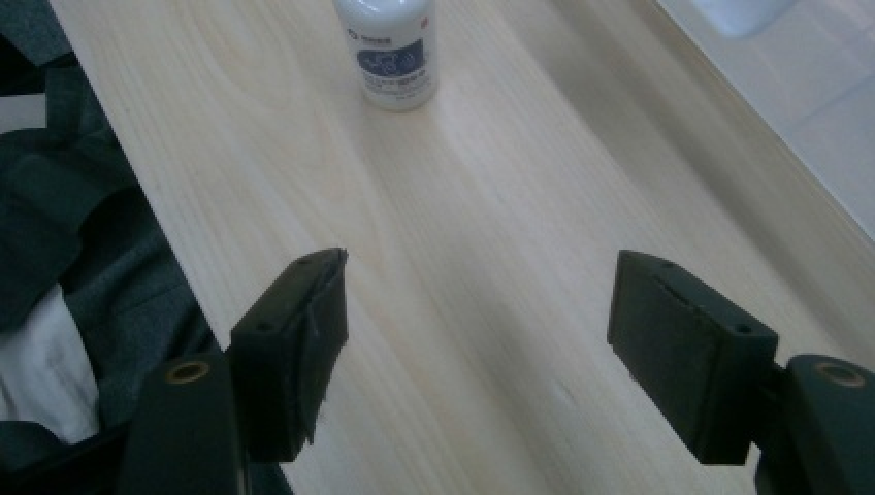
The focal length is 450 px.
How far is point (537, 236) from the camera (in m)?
0.161
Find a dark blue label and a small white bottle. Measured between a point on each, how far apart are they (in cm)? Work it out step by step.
Dark blue label: at (397, 62), depth ~ 14.5 cm
Small white bottle: at (386, 25), depth ~ 12.9 cm
Offset across the image ~ 0.5 cm
Depth offset = 14.5 - 12.9 = 1.6 cm
Total distance = sqrt(offset across the image**2 + depth offset**2) = sqrt(0.5**2 + 1.6**2) = 1.7 cm
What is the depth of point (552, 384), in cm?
15.1
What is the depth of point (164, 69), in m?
0.181
